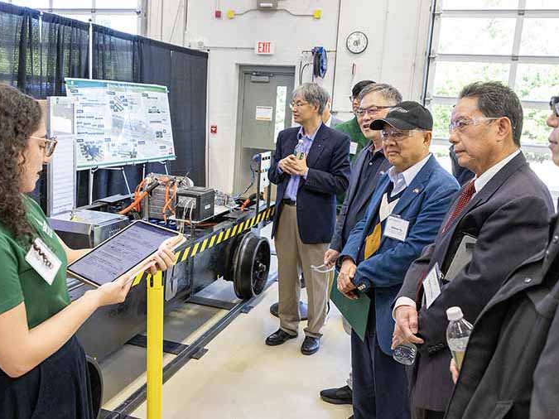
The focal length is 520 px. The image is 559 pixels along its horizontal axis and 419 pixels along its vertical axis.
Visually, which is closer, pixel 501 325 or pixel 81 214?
pixel 501 325

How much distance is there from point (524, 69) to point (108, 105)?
4514 millimetres

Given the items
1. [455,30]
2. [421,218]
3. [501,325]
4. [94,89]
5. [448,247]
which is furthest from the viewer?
[455,30]

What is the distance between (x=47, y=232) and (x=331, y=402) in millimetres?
2040

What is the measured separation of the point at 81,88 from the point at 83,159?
0.63m

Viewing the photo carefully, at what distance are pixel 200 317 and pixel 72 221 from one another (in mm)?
1608

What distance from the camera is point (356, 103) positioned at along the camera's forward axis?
3.18 meters

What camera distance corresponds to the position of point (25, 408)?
48.5 inches

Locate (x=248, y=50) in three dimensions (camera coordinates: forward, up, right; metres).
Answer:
(6.79, 2.06, -0.41)

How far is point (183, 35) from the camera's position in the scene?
6957 millimetres

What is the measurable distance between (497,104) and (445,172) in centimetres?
47

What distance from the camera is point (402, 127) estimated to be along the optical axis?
6.76 ft

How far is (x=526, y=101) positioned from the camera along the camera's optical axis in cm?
605

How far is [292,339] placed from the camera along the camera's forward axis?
3.60 meters

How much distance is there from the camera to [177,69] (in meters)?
6.30

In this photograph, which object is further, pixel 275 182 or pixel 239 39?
pixel 239 39

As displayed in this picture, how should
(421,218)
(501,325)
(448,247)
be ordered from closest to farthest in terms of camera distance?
(501,325) < (448,247) < (421,218)

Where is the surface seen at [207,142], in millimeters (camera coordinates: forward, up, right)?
(7211, 936, -1000)

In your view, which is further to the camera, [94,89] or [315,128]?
[94,89]

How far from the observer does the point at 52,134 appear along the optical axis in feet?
10.8

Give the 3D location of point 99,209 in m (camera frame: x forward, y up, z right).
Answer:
(3.02, 0.00, -1.06)

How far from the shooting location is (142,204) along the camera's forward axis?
3047 millimetres

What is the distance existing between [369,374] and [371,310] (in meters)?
0.30
